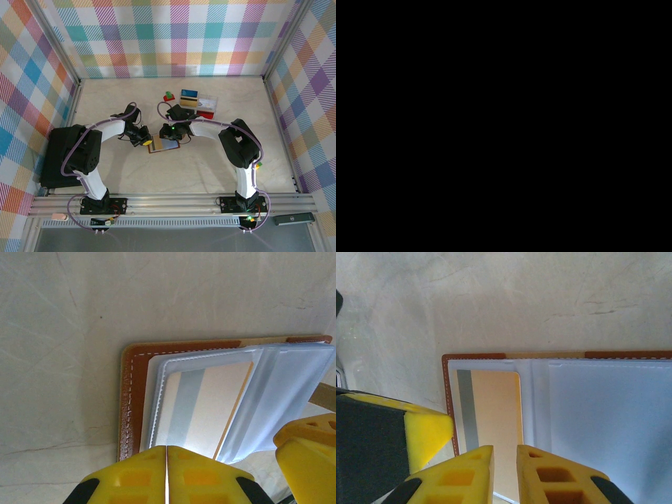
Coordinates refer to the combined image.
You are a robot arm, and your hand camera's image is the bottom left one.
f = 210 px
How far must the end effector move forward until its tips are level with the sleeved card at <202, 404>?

1.7 cm

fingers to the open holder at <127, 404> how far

3.1 cm

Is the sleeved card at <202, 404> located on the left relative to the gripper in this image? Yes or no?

no

